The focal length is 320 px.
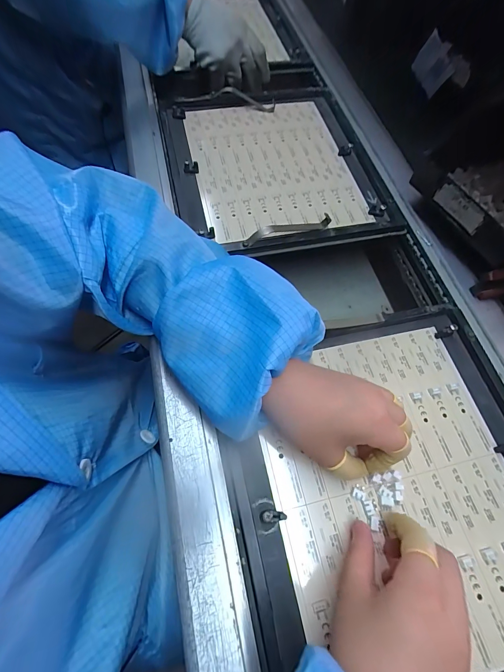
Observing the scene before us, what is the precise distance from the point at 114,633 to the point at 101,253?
287 mm

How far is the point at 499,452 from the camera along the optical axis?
290mm

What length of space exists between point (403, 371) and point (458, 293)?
123 mm

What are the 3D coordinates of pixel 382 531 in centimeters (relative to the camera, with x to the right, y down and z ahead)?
(10.6, 15.9, 26.0)

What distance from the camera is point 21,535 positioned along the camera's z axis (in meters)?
0.183

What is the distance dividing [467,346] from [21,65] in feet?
2.338

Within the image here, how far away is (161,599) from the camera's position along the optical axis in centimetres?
39.0

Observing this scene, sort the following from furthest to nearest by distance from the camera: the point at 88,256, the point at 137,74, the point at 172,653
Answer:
the point at 137,74, the point at 172,653, the point at 88,256

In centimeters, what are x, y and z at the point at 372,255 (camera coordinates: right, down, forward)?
(18.4, -12.3, 48.7)

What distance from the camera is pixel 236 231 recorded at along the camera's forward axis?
1.306ft

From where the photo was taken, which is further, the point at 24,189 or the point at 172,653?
the point at 172,653

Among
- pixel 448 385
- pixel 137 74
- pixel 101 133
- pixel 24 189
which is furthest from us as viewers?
pixel 101 133

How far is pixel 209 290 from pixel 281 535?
20.4cm

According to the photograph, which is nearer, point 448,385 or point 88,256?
point 88,256

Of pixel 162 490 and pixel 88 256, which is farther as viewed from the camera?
pixel 162 490

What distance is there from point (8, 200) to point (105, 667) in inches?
12.44

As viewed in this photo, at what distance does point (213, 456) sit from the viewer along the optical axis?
0.276 m

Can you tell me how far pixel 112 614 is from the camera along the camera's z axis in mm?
247

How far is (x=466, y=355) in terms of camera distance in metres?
0.326

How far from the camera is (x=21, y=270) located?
0.205 m

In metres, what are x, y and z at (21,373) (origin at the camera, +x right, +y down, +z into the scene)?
(-0.177, 0.029, 0.246)

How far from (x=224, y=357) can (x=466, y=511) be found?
0.793 ft

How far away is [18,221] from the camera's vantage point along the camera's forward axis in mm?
196
